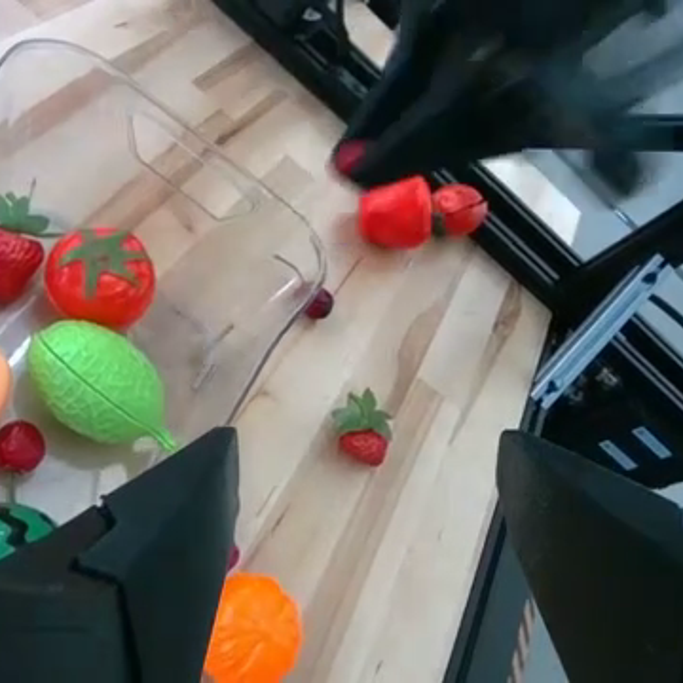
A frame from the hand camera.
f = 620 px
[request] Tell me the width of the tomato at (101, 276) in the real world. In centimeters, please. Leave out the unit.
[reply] 5.2
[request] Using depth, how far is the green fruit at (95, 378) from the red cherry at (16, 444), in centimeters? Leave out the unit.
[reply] 4.4
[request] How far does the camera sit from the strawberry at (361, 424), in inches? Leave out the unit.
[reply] 14.6
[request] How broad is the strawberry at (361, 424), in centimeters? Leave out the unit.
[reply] 3.0
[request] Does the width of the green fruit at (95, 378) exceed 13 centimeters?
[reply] No
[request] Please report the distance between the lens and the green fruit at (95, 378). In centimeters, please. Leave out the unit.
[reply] 27.9
